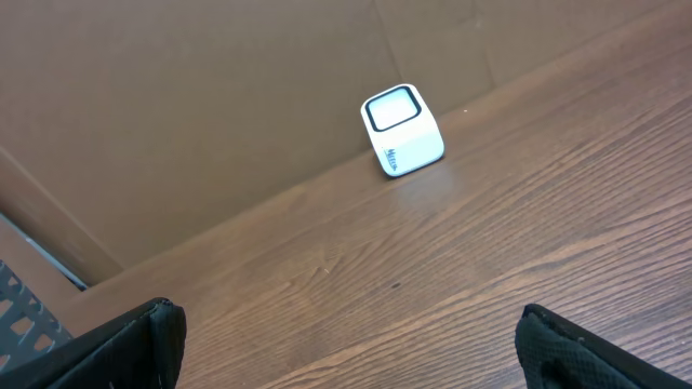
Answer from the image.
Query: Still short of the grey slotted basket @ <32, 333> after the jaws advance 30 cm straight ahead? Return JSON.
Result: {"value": false}
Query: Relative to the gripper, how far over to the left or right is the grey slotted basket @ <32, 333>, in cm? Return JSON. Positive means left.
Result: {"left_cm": 24.2}
